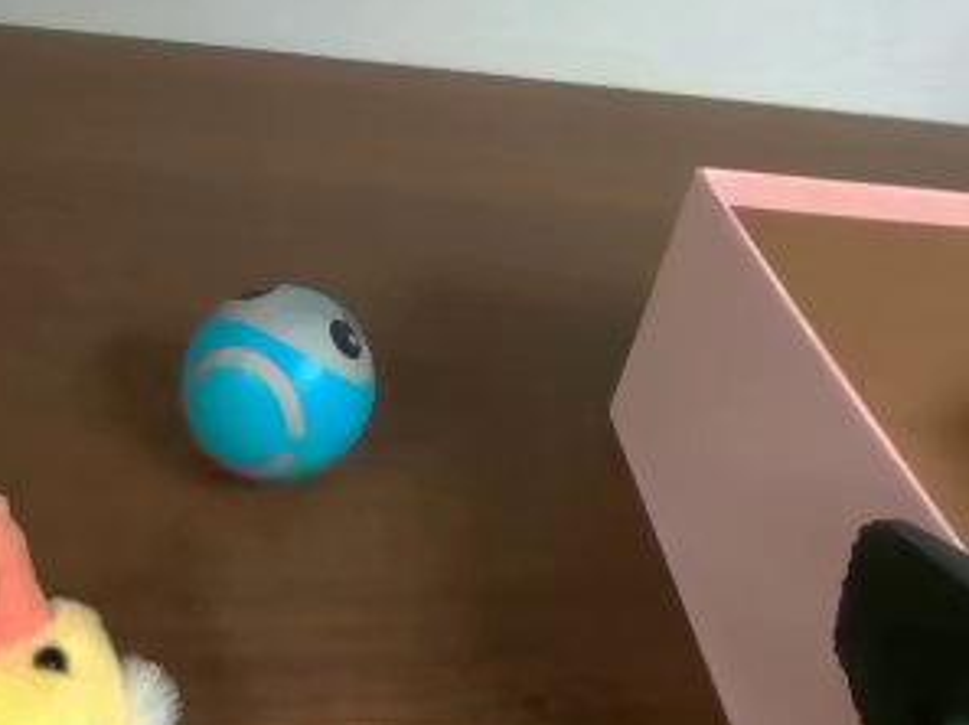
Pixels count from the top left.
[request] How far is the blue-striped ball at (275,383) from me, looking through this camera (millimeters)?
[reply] 298 mm
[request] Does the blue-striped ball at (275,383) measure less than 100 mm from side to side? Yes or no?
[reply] yes
